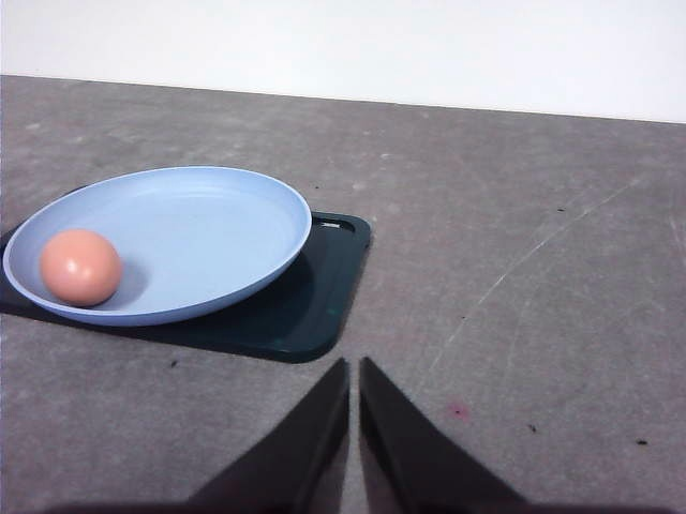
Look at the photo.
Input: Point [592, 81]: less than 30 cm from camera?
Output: no
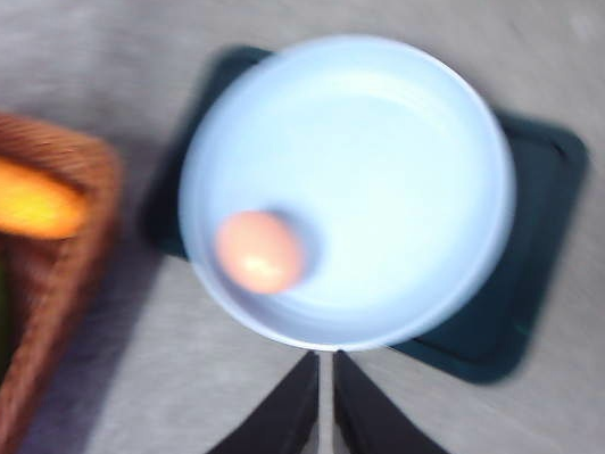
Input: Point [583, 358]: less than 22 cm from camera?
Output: no
